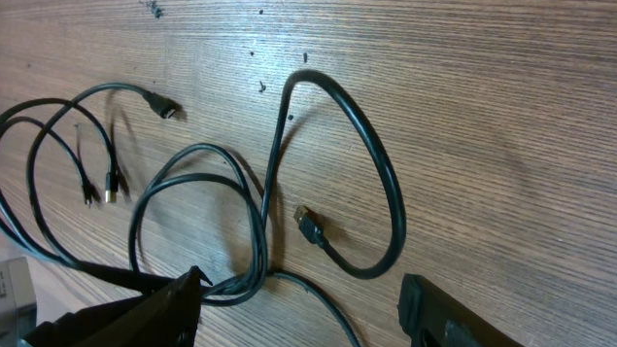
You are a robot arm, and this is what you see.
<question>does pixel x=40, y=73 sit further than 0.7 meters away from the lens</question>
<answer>Nope</answer>
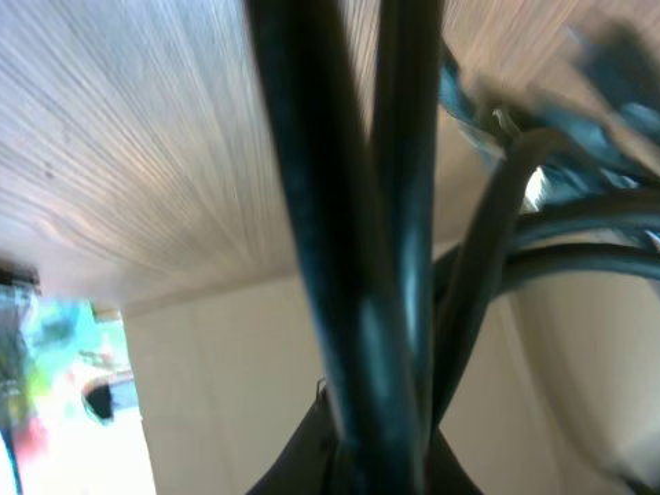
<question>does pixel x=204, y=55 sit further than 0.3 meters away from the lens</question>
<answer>Nope</answer>
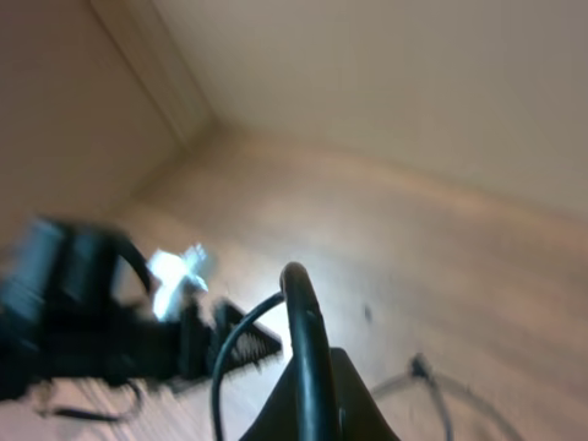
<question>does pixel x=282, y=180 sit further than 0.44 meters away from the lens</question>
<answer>Yep</answer>
